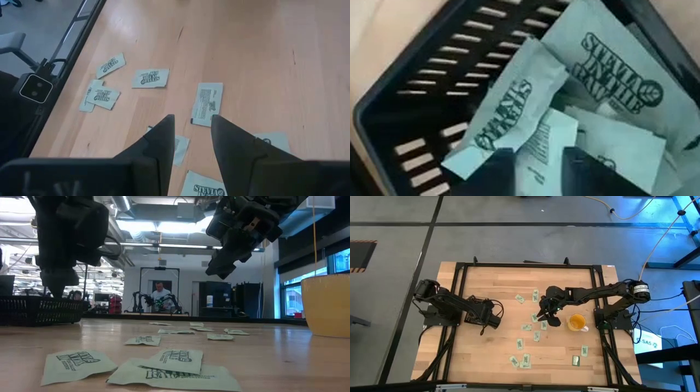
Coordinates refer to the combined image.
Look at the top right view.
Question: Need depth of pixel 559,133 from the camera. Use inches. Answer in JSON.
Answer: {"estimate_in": 5.2}

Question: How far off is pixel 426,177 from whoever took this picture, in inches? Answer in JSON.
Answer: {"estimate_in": 6.4}

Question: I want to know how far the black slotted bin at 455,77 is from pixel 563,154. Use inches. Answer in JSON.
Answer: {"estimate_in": 2.7}

